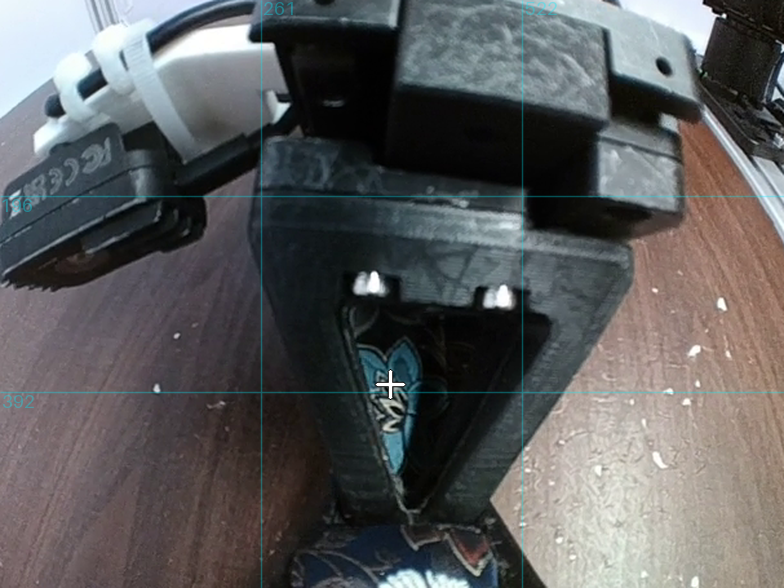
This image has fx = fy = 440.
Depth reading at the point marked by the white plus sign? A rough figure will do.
From the lens, the point marked by the white plus sign is about 0.11 m away.

